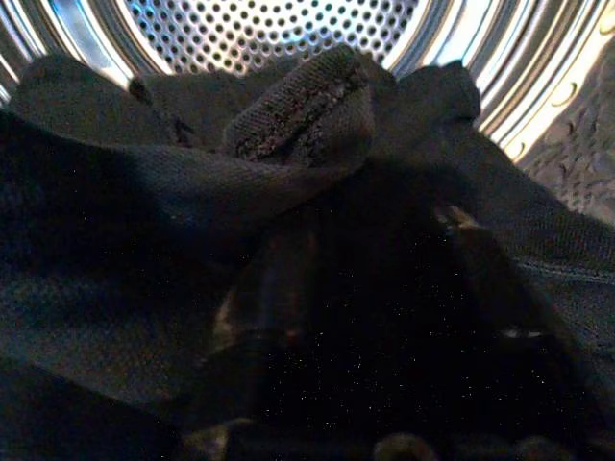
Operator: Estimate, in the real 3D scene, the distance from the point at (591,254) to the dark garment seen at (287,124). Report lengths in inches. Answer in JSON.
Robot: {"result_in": 2.9}
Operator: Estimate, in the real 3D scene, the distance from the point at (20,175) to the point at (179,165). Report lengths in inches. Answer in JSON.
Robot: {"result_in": 0.9}
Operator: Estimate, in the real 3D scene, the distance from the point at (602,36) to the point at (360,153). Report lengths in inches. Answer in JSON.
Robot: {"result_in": 15.8}
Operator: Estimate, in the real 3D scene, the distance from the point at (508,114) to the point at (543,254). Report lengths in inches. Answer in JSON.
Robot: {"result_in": 13.6}
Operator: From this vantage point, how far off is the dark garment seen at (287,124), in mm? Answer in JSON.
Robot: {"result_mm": 73}
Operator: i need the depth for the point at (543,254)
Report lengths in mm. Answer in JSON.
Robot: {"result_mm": 100}
